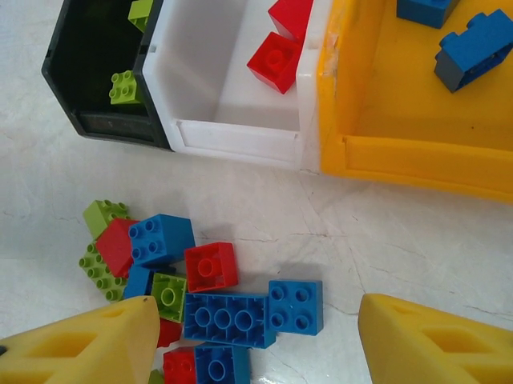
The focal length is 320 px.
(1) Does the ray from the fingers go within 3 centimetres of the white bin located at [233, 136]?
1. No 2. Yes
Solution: 2
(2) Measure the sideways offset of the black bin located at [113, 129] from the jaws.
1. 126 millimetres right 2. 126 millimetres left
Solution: 2
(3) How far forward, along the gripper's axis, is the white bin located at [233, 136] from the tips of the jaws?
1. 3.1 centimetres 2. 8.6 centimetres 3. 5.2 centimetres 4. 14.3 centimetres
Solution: 4
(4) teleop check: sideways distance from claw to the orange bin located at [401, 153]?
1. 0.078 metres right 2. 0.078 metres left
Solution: 1
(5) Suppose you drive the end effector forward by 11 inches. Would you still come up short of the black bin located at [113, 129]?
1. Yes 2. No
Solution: 2
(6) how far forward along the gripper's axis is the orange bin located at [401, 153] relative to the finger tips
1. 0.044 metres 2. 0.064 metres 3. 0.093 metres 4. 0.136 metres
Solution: 3
